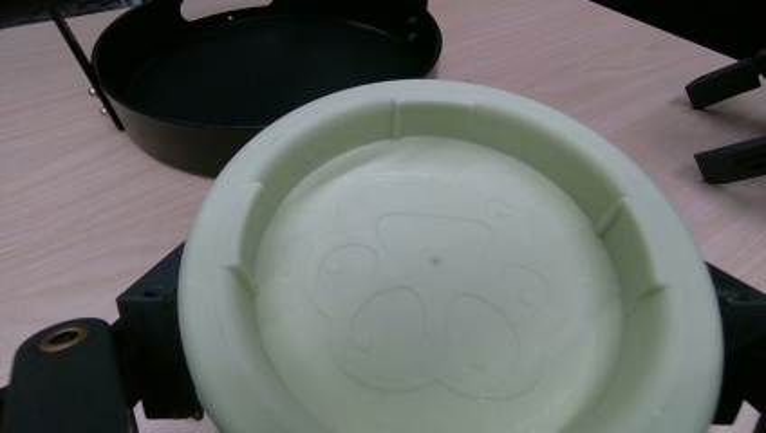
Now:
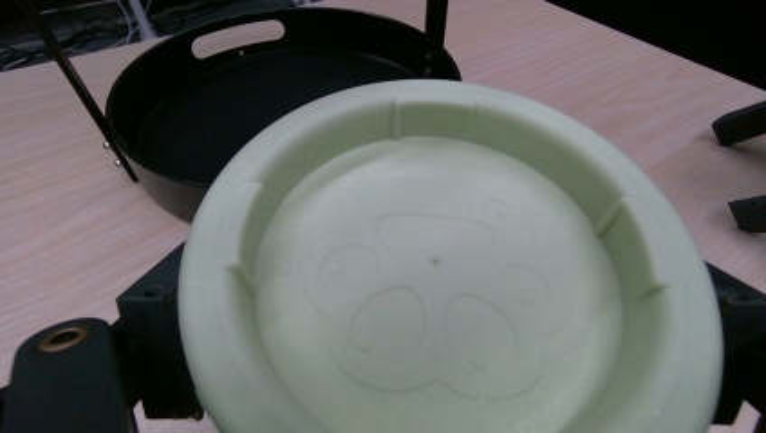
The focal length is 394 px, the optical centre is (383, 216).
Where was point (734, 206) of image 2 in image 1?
[699, 158]
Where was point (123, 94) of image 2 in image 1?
[110, 51]
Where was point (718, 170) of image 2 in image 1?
[689, 130]
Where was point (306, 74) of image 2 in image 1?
[293, 39]
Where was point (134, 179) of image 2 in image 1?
[120, 128]
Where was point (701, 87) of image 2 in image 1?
[680, 57]
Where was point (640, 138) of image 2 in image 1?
[616, 100]
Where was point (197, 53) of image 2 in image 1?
[186, 15]
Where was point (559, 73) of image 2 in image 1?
[542, 42]
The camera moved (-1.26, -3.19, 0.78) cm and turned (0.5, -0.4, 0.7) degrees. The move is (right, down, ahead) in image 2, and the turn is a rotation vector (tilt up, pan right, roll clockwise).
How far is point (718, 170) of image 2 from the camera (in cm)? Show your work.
Same point in image 1: (689, 130)
Lens distortion: small
Corrected for the turn = (689, 130) rotated by (-0.5, 0.4, -0.7) degrees = (692, 129)
Disparity in y = 129 - 170 = -41 px
Pixels from centre = 129 - 216 = -87 px
Depth = (focal length * move down - pixels from centre * move ahead) / disparity = (394 * (-3.19) - (-87) * 0.78) / (-41) = (-1256.86 - (-67.86)) / (-41) = -1189 / (-41) = 29.0 cm
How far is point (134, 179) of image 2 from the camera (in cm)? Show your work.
Same point in image 1: (120, 128)
Lens distortion: small
Corrected for the turn = (120, 128) rotated by (-0.5, 0.4, -0.7) degrees = (123, 135)
Disparity in y = 135 - 179 = -44 px
Pixels from centre = 135 - 216 = -81 px
Depth = (focal length * move down - pixels from centre * move ahead) / disparity = (394 * (-3.19) - (-81) * 0.78) / (-44) = (-1256.86 - (-63.18)) / (-44) = -1193.68 / (-44) = 27.1 cm
